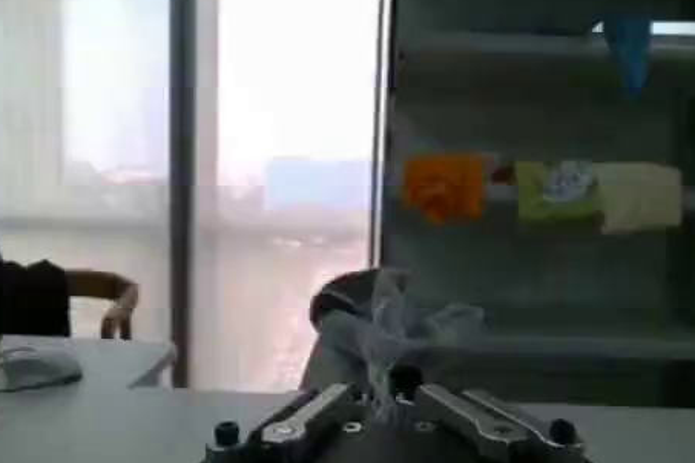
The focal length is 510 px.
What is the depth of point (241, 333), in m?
1.841
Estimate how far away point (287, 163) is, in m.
1.758
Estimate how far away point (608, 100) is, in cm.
151.4
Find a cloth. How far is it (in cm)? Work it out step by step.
Position in the image: (642, 192)
Edge pixels: (602, 199), (681, 191)
Apparent span = √((681 − 602)² + (199 − 191)²) = 79 px
Physical span ≈ 18.9 cm
Depth = focal length × physical span ÷ apparent span = 510 × 18.9 ÷ 79 = 122.0 cm
